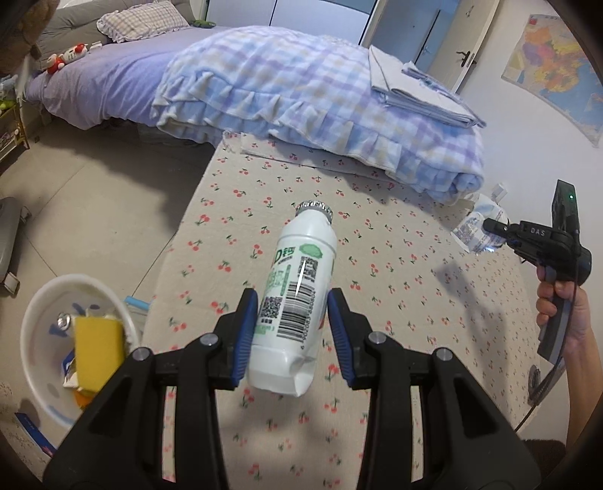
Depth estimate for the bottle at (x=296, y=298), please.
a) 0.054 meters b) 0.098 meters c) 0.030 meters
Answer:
b)
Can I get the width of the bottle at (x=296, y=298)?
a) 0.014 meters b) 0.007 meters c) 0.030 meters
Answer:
c)
